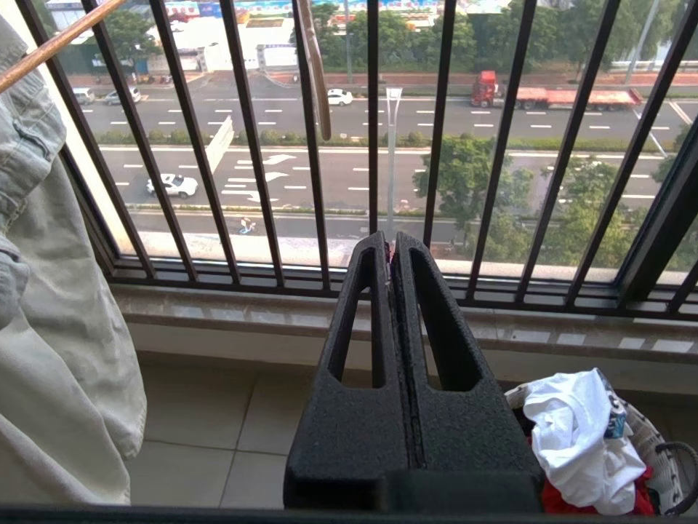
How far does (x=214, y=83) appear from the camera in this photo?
3.406ft

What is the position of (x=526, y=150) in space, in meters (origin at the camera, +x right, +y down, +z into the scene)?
(0.394, -0.249, 1.062)

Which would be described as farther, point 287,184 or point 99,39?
point 287,184

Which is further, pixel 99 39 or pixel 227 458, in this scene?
pixel 227 458

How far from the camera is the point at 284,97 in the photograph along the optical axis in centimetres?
102.4

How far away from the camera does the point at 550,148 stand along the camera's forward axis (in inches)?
41.19

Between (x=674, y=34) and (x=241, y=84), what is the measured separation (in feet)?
2.694

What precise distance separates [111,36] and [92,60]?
2.75 inches

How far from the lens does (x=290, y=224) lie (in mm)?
1359

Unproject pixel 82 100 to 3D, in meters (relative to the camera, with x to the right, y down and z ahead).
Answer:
(-0.593, -0.358, 1.052)

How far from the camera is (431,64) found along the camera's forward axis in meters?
0.922

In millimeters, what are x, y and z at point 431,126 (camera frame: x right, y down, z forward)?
(179, -295, 1037)

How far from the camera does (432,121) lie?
102.6cm

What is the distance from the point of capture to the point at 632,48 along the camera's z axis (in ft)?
2.800

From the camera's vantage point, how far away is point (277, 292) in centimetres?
133.5

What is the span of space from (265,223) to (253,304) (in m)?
0.223

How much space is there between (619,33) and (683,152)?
34.7cm

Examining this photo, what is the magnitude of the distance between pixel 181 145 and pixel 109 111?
166mm

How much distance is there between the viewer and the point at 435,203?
1.213 metres

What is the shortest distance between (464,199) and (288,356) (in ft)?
2.059

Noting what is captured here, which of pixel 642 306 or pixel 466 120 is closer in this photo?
pixel 466 120
